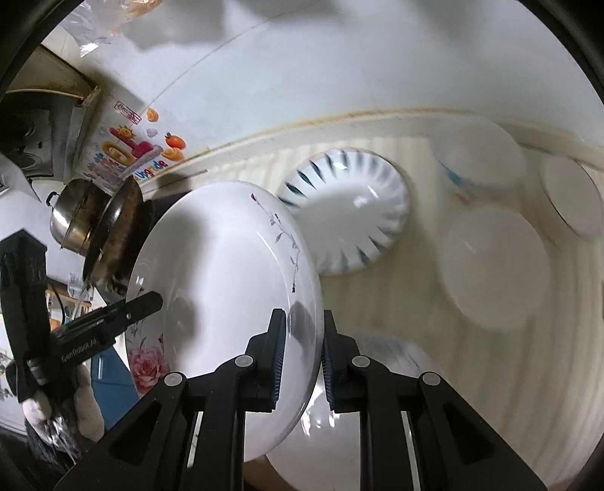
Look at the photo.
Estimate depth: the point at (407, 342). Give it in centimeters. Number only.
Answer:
20.1
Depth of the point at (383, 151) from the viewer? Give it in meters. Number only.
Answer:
0.309
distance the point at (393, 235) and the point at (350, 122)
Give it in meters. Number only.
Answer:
0.193
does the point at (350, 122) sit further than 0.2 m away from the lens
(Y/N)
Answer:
Y
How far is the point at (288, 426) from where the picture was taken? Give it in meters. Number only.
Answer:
0.096
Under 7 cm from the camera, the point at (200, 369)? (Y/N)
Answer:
N
